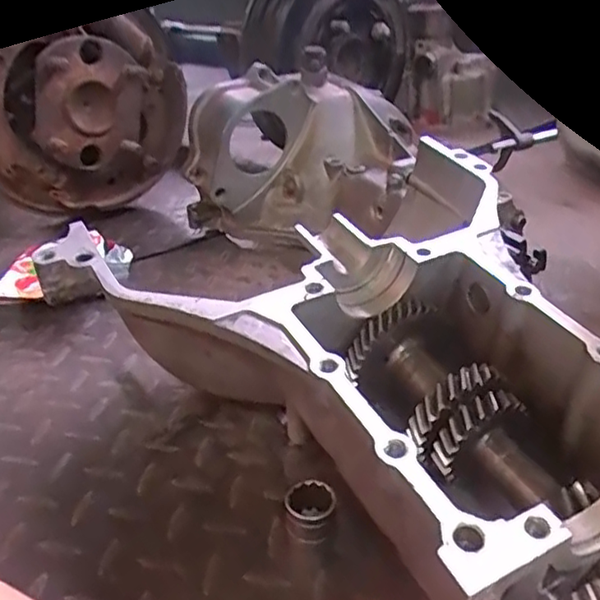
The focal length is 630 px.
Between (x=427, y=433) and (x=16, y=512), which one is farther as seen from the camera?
(x=16, y=512)

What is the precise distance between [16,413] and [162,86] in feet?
1.454

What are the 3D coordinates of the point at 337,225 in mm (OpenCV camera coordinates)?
(23, -45, 382)

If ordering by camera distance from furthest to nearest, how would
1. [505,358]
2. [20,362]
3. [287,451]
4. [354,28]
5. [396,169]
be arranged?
[354,28] > [396,169] > [20,362] > [287,451] > [505,358]

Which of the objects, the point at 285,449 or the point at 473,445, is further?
the point at 285,449

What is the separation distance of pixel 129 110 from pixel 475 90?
1.857 ft

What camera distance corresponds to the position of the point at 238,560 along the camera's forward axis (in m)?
0.326

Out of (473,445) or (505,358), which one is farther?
(505,358)

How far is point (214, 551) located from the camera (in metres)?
0.332

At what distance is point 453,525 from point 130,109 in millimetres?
589

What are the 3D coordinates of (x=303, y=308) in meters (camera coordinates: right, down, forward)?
(0.002, 0.004, 0.320)

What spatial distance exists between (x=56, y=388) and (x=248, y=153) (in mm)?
627

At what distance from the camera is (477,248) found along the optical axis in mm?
356

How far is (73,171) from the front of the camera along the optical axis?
71.8cm

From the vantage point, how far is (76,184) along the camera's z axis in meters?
0.751

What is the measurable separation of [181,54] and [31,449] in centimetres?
91.9

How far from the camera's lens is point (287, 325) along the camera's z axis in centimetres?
30.2

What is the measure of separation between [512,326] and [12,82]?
51.0 centimetres

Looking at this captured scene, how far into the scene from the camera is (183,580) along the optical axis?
318 millimetres

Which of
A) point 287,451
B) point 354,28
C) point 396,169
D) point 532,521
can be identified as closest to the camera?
point 532,521

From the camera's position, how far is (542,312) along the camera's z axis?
310mm

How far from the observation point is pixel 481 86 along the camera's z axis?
993mm

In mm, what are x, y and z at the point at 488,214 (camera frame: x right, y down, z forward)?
(115, -52, 386)
